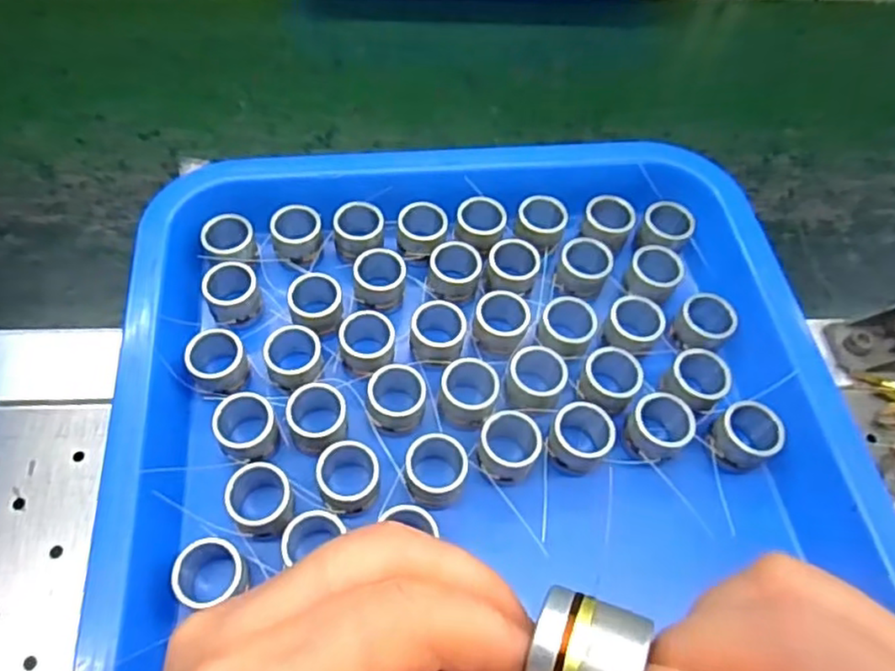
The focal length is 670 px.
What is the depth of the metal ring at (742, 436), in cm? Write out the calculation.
Edges: (708, 436), (785, 436)
True size ≈ 3.3 cm
Size in the image = 785 - 708 = 77 px
Depth = focal length × true size / size in the image = 670 × 3.3 / 77 = 28.7 cm
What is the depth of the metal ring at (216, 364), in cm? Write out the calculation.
Edges: (218, 327), (218, 394)
True size ≈ 2.9 cm
Size in the image = 394 - 327 = 67 px
Depth = focal length × true size / size in the image = 670 × 2.9 / 67 = 29.0 cm
